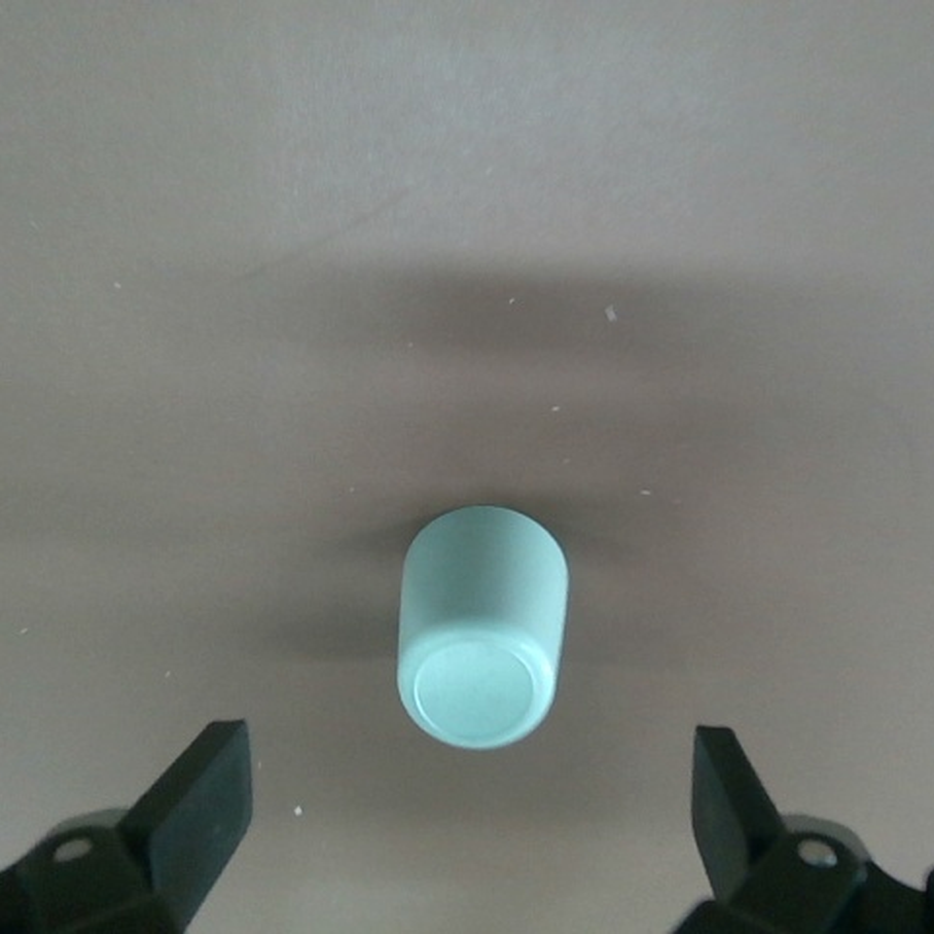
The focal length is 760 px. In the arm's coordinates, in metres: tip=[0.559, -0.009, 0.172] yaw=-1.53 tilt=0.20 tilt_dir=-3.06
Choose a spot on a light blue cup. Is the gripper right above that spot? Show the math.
Light blue cup: at (483, 594)
Where the gripper would land: (497, 482)
Gap right in the picture ≈ -0.004 m
Gap up in the picture ≈ -0.024 m
Picture right, in the arm's axes = (cos(yaw), sin(yaw)) = (cos(-1.53), sin(-1.53)) = (0.041, -0.999)
Picture up, in the arm's axes = (-sin(yaw), cos(yaw)) = (0.999, 0.041)
Move = gap right × picture right + gap up × picture up = -0.004 × (0.041, -0.999) + (-0.024) × (0.999, 0.041) = (-0.024, 0.003) m
New position = tip + move = (0.559, -0.009) + (-0.024, 0.003) = (0.535, -0.006) m
Length of the move = √((-0.024)² + 0.003²) = 0.024 m
Lined up (within 0.02 m)? 0.024 ≥ 0.02, so no
